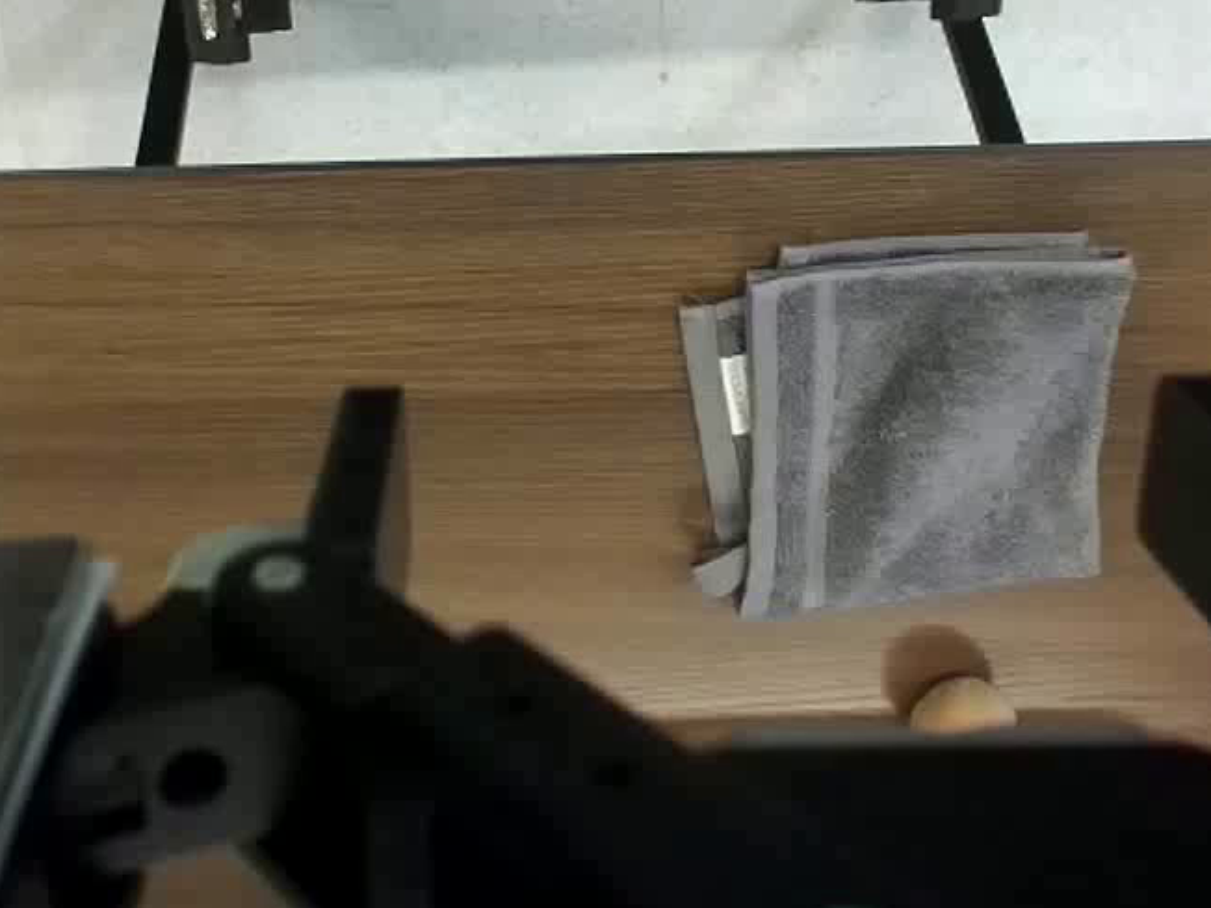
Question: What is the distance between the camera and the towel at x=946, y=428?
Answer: Estimated at 23.6 inches.

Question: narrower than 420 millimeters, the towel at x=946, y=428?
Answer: Yes

